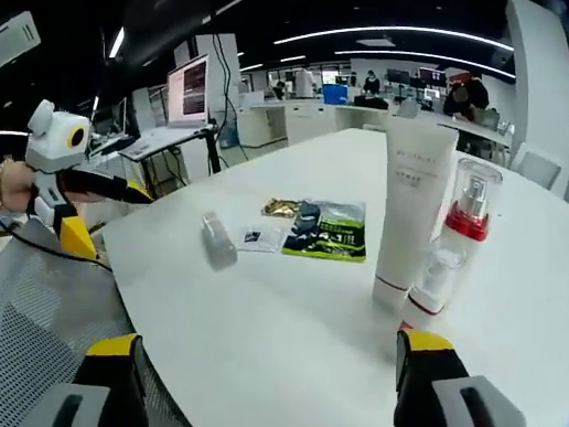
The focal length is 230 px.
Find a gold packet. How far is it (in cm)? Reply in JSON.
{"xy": [278, 206], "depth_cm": 44.1}
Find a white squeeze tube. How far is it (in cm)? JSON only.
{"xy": [420, 146], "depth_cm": 13.9}
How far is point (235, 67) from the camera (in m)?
4.02
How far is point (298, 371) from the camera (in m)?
0.18
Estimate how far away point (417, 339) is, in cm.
7.7
